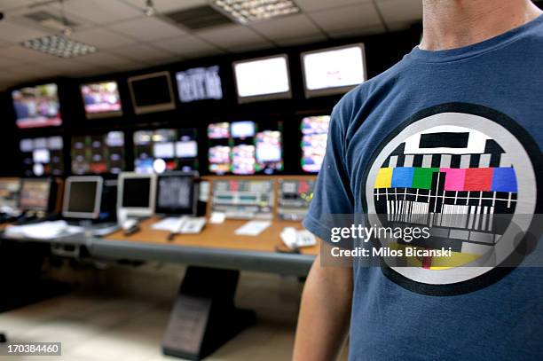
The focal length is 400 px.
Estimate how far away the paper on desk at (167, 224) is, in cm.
307.4
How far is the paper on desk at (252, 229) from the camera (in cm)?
278.7
